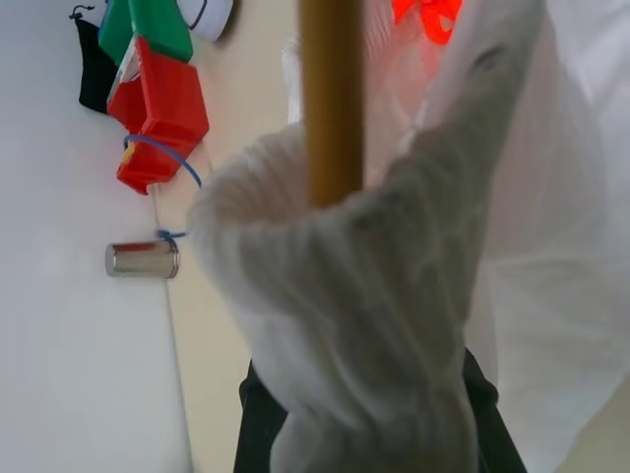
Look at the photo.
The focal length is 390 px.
<question>Report the depth value at the surface at <592, 149>.</question>
<answer>15.9cm.</answer>
<question>Find the depth of the surface at <214, 242>.</question>
<answer>About 7.1cm from the camera.</answer>
<question>For my depth test, please say which of the surface at <433, 154> and the surface at <376, 372> is the farther object.</question>
<answer>The surface at <433, 154>, I'd say.</answer>
<question>which of the surface at <554, 357> and the surface at <257, 261> does the camera see from farther away</question>
<answer>The surface at <554, 357> is deeper.</answer>
